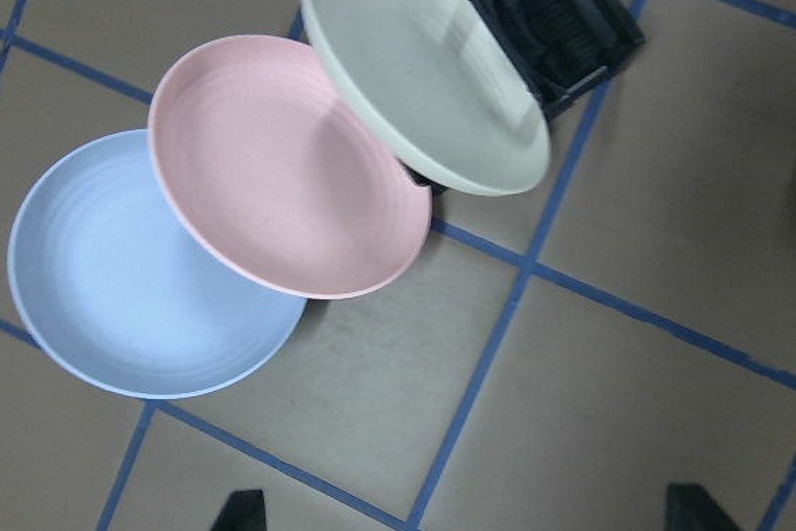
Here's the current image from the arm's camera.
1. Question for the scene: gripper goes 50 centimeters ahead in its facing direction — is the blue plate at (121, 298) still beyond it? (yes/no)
No.
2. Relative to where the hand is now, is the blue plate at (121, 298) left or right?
Left.
